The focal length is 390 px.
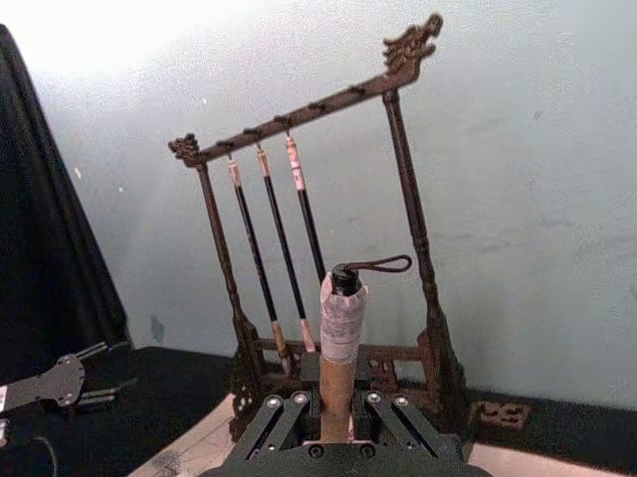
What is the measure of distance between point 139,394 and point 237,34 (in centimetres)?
61.8

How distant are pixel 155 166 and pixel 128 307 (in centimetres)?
43.1

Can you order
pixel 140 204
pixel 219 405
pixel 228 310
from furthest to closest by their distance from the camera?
pixel 140 204
pixel 228 310
pixel 219 405

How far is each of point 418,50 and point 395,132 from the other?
6.2 centimetres

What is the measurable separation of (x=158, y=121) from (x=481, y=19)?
1.823 feet

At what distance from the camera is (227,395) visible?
0.598 metres

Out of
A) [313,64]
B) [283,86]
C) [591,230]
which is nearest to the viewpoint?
[591,230]

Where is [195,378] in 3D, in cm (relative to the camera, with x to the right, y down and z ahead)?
(-21.5, 24.9, 69.7)

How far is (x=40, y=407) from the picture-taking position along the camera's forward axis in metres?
0.417

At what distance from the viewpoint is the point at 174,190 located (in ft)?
2.389

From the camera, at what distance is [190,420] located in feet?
1.798

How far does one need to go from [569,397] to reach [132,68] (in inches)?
32.27

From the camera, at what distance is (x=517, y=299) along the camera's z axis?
0.404 m

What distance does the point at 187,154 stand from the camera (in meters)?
0.469

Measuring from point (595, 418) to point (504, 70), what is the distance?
334 millimetres

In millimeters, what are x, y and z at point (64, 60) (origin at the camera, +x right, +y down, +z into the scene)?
(-553, -393, 852)

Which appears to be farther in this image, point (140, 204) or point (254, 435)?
point (140, 204)

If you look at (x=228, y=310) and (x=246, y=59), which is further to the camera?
(x=228, y=310)

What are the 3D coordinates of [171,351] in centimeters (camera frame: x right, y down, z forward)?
(-32.6, 25.4, 87.9)

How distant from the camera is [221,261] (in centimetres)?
47.7

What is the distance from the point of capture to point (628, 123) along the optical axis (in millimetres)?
315

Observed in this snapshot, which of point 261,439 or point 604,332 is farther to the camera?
point 604,332

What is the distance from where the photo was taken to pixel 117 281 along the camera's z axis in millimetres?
984
